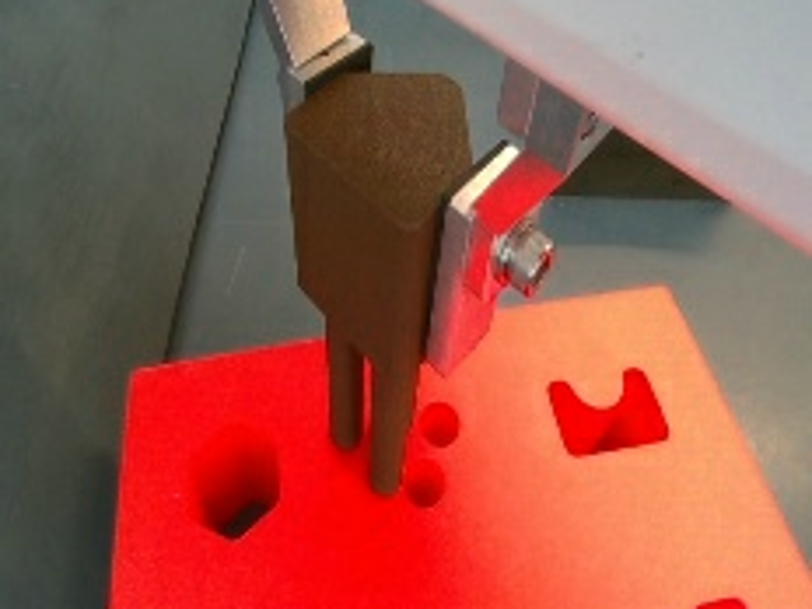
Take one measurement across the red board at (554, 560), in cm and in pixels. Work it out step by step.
True size: about 23.0 cm
Edges: (117, 560), (799, 560)
Size in pixels = 799 - 117 = 682 px
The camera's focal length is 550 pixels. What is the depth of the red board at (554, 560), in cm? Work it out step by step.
Depth = focal length * true size / size in pixels = 550 * 23.0 / 682 = 18.5 cm
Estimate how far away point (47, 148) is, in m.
0.255
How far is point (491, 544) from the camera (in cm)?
18.6
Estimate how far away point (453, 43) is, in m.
0.415
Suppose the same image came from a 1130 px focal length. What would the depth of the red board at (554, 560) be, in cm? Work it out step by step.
Depth = focal length * true size / size in pixels = 1130 * 23.0 / 682 = 38.1 cm
